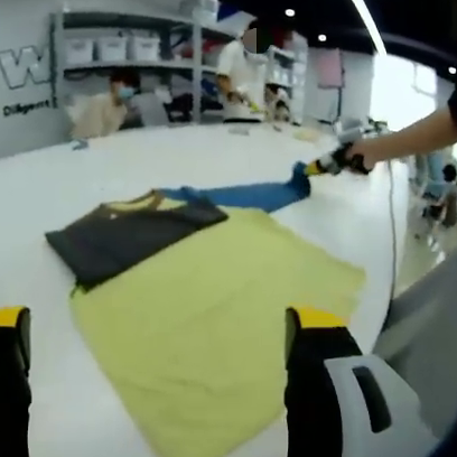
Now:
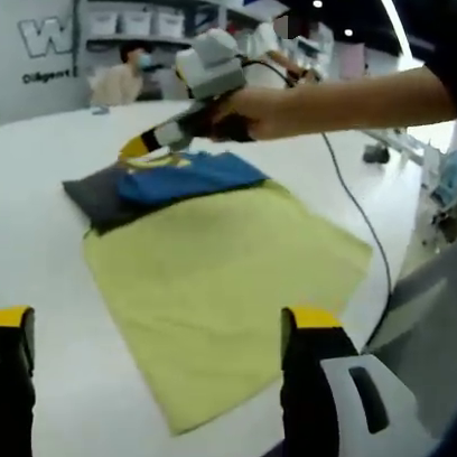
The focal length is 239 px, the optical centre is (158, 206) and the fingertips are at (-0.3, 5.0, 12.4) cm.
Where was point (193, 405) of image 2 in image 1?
[194, 453]
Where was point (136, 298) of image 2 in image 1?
[129, 361]
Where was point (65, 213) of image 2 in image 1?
[49, 268]
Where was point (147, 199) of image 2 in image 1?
[131, 248]
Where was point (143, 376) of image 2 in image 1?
[142, 432]
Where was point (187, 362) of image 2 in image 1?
[185, 419]
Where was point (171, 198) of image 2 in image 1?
[157, 244]
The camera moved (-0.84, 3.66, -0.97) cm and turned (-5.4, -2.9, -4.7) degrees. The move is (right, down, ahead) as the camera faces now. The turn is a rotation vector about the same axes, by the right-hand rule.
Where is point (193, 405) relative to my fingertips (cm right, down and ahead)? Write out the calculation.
Match in image 1: (194, 453)
Lens distortion: too large to triangulate
Depth by eye ≈ 13.5 cm
Right of the camera ≈ 2.7 cm
Down from the camera ≈ 15.3 cm
From the fingertips = (right, down, depth) - fingertips = (2.7, 15.3, 13.5) - (-0.3, 5.0, 12.4) = (3.0, 10.3, 1.1) cm
Between the fingers? no
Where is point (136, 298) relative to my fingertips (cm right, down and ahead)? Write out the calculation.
Match in image 1: (129, 361)
Lens distortion: too large to triangulate
Depth by eye ≈ 22.3 cm
Right of the camera ≈ -2.2 cm
Down from the camera ≈ 9.1 cm
From the fingertips = (right, down, depth) - fingertips = (-2.2, 9.1, 22.3) - (-0.3, 5.0, 12.4) = (-1.9, 4.1, 9.9) cm
Between the fingers? no
